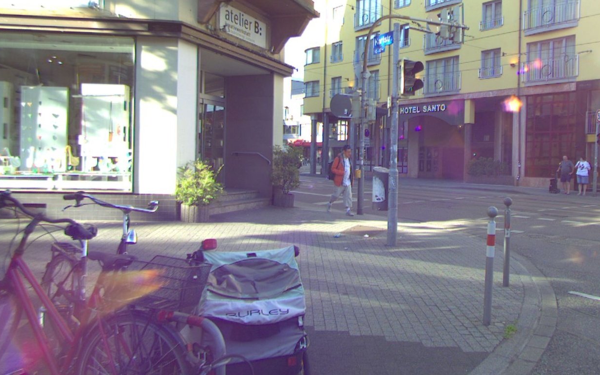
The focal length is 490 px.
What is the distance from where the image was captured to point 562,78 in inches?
920

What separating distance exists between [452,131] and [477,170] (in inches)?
397

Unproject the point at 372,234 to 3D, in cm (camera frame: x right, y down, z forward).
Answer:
(130, 81, 861)

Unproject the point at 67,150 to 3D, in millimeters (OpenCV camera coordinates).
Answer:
(-5065, -790, 11120)

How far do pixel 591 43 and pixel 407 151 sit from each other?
15466 millimetres

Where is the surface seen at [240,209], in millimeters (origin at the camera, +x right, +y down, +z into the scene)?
(-1253, 446, 10673)

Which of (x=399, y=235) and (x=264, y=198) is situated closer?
(x=399, y=235)

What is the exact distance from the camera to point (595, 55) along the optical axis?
72.6 feet

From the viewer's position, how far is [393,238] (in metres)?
7.84

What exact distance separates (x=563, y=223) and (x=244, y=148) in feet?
25.3

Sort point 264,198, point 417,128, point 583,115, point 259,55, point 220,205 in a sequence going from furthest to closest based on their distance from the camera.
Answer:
1. point 417,128
2. point 583,115
3. point 264,198
4. point 259,55
5. point 220,205

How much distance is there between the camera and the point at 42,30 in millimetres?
8769

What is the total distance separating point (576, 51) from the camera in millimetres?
22827

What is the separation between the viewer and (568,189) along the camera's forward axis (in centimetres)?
2233

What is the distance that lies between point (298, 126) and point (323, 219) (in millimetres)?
68898

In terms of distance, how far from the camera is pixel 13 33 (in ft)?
32.0

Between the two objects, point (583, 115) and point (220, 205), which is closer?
point (220, 205)

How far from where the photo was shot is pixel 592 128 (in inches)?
889

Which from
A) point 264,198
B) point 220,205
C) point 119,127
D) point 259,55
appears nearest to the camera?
point 119,127

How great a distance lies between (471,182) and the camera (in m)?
27.5

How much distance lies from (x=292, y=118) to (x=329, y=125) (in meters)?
36.1

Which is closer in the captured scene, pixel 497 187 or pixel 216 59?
pixel 216 59

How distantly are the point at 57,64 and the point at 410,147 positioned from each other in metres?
27.0
